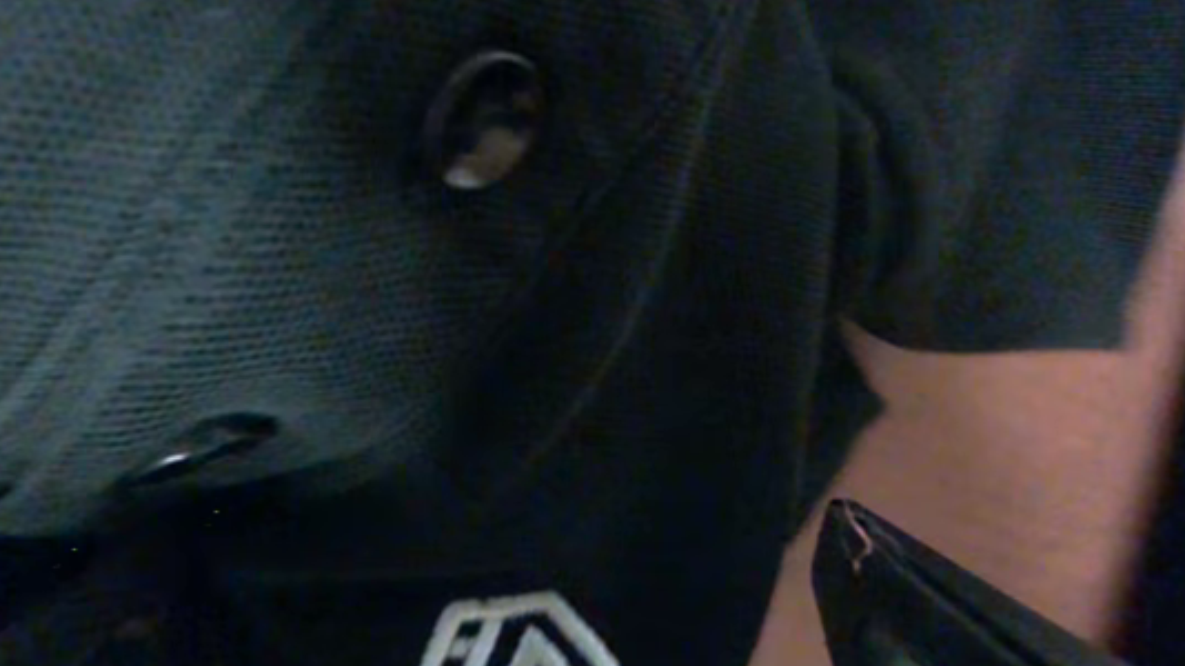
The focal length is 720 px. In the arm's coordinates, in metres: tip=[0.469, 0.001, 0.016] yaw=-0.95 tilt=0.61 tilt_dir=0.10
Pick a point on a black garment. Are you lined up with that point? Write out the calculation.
Black garment: at (145, 247)
Where the gripper would land if it went straight down: (504, 556)
Gap right in the picture ≈ -0.040 m
Gap up in the picture ≈ 0.035 m
Picture right, in the arm's axes = (cos(yaw), sin(yaw)) = (cos(-0.95), sin(-0.95)) = (0.582, -0.813)
Picture up, in the arm's axes = (-sin(yaw), cos(yaw)) = (0.813, 0.582)
Move = gap right × picture right + gap up × picture up = -0.040 × (0.582, -0.813) + 0.035 × (0.813, 0.582) = (0.005, 0.053) m
New position = tip + move = (0.469, 0.001) + (0.005, 0.053) = (0.474, 0.054) m
Distance to move = √(0.005² + 0.053²) = 0.053 m
Lined up (within 0.02 m)? 0.053 ≥ 0.02, so no
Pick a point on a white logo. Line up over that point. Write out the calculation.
White logo: at (509, 640)
Where the gripper would land if it went straight down: (504, 556)
Gap right in the picture ≈ -0.001 m
Gap up in the picture ≈ -0.009 m
Picture right, in the arm's axes = (cos(yaw), sin(yaw)) = (cos(-0.95), sin(-0.95)) = (0.582, -0.813)
Picture up, in the arm's axes = (-sin(yaw), cos(yaw)) = (0.813, 0.582)
Move = gap right × picture right + gap up × picture up = -0.001 × (0.582, -0.813) + (-0.009) × (0.813, 0.582) = (-0.008, -0.004) m
New position = tip + move = (0.469, 0.001) + (-0.008, -0.004) = (0.461, -0.003) m
Distance to move = √((-0.008)² + (-0.004)²) = 0.009 m
Lined up to begin with (within 0.02 m)? 0.009 < 0.02, so yes
